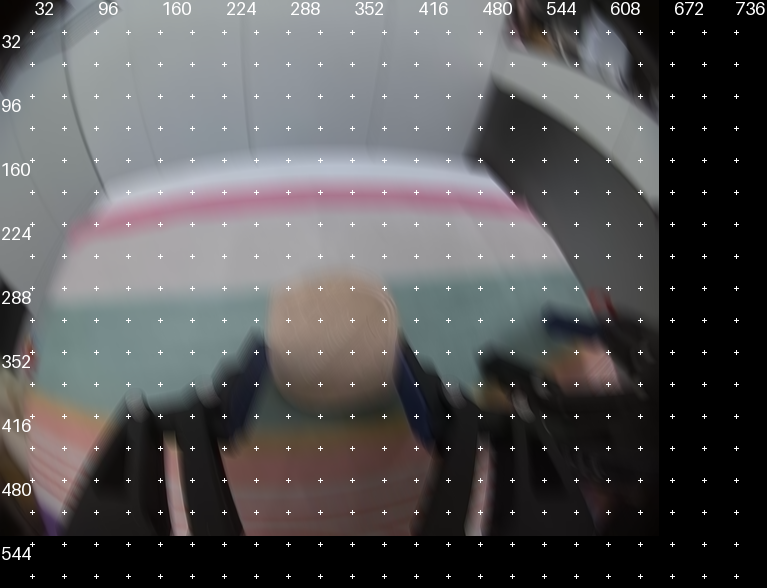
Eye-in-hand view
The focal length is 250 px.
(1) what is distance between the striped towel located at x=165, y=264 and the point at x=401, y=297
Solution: Approximately 0.171 m
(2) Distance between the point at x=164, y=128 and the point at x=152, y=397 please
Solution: Approximately 1.086 m
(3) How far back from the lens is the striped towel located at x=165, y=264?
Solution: Approximately 0.161 m
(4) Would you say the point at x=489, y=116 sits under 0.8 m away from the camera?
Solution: No
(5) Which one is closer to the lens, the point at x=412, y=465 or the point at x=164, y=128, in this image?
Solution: The point at x=412, y=465
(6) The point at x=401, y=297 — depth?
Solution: Approximately 0.159 m
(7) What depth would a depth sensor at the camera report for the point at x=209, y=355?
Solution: Approximately 0.126 m
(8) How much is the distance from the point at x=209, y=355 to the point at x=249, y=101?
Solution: Approximately 0.925 m
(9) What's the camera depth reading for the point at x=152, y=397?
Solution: Approximately 0.106 m
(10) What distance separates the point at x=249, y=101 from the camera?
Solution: Approximately 0.714 m
